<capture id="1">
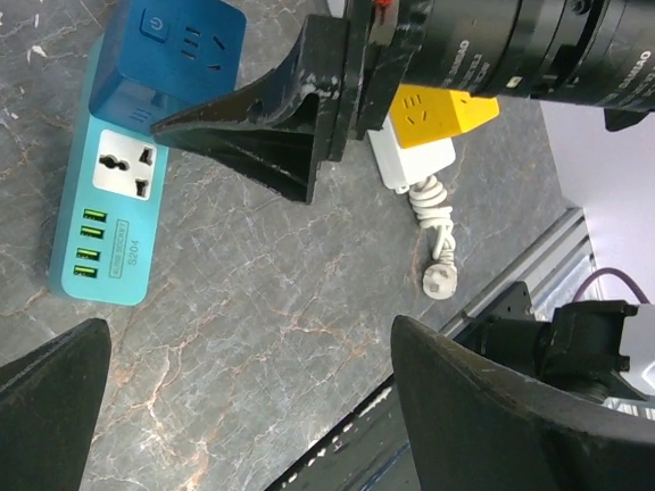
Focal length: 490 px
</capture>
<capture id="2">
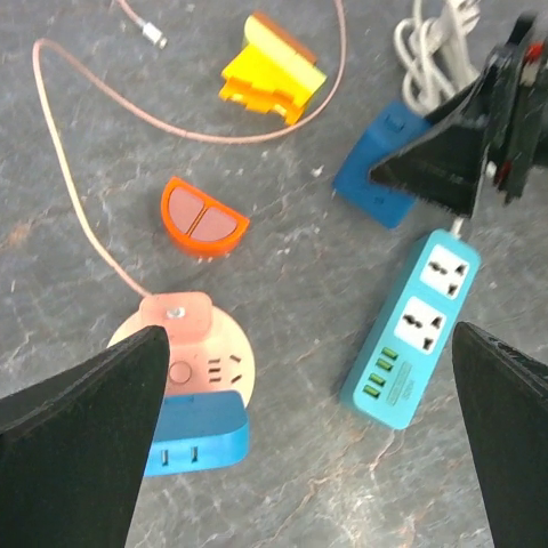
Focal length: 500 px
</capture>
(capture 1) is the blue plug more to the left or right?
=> left
